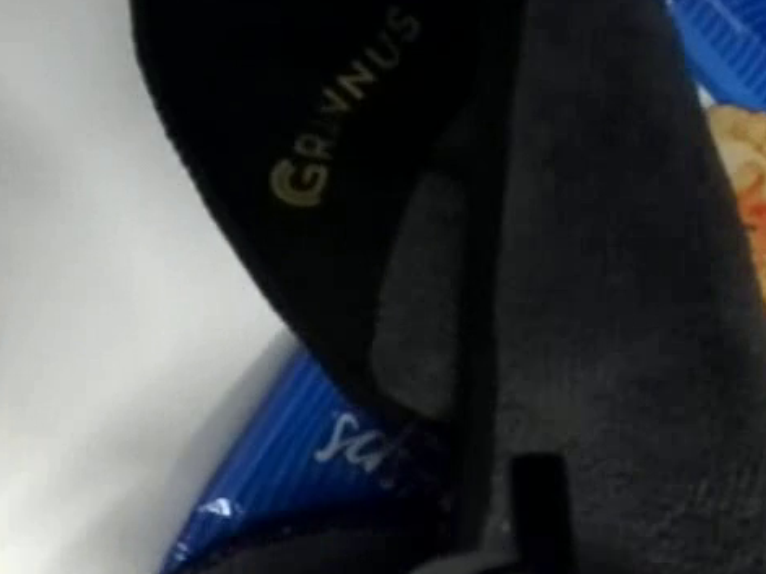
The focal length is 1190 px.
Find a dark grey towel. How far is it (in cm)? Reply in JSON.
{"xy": [522, 200], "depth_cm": 20.3}
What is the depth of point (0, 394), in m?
0.216
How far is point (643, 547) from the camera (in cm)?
19.9
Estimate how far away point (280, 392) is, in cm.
23.5
